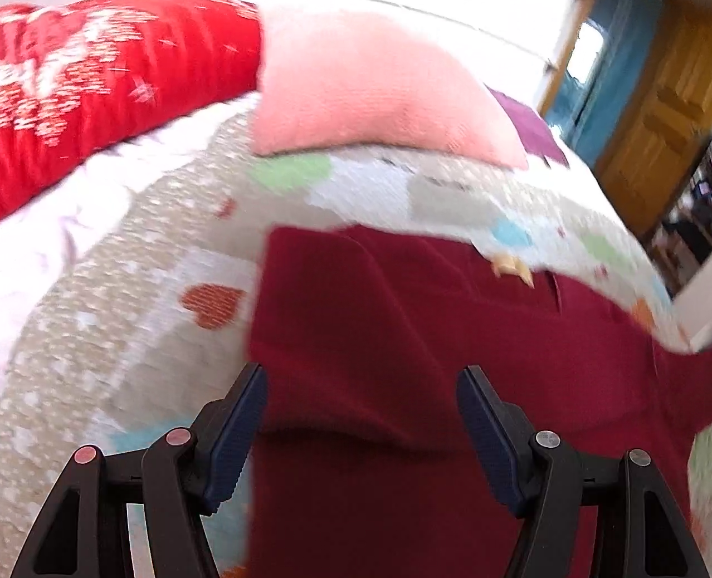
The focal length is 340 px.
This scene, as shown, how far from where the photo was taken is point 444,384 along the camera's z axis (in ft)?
0.64

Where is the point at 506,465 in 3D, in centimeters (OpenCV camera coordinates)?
(3.6, 4.2, 6.8)

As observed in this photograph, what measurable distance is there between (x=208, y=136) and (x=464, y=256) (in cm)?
33.9

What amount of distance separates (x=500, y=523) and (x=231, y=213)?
316 mm

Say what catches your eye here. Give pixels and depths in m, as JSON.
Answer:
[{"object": "bed quilt", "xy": [87, 314], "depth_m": 0.187}]

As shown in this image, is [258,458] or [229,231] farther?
[229,231]

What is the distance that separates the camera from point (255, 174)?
337 millimetres

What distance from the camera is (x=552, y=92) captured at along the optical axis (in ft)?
6.61

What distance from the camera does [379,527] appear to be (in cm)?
14.2

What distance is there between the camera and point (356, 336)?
19.0cm

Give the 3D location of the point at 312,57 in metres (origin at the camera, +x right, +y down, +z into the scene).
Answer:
(-0.054, -0.281, 0.346)

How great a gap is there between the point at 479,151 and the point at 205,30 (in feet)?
1.46

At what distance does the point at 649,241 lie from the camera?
1713mm

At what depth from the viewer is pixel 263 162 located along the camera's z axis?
0.35 m

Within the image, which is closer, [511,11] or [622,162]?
[511,11]

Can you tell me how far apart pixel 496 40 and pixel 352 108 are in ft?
5.68

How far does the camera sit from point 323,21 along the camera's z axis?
0.37 m

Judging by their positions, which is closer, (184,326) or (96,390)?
(96,390)
